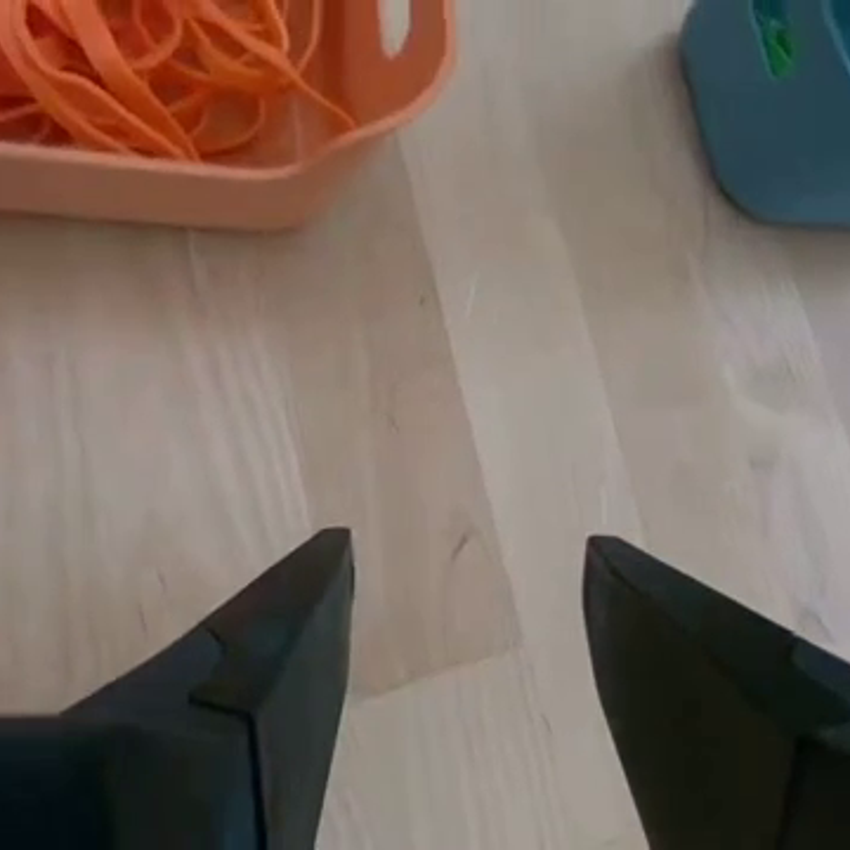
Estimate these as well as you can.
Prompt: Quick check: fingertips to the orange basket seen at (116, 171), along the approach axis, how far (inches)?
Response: 2.1

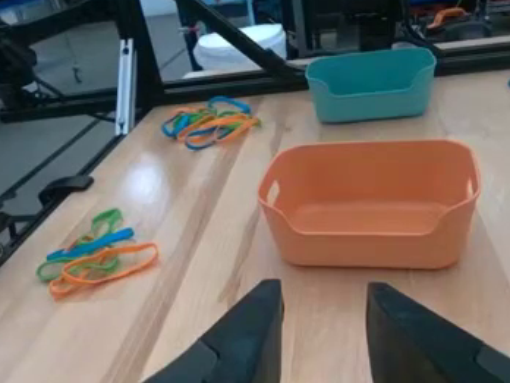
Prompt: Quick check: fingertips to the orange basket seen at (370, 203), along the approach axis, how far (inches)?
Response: 11.6

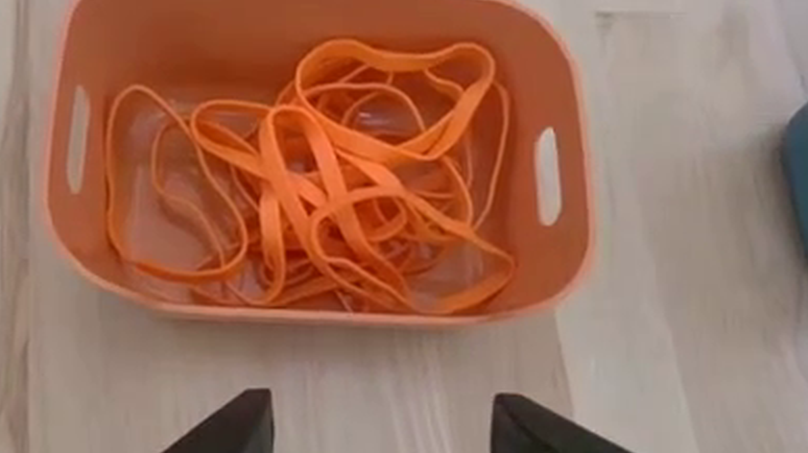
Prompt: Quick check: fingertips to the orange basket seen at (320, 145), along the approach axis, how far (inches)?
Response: 4.8

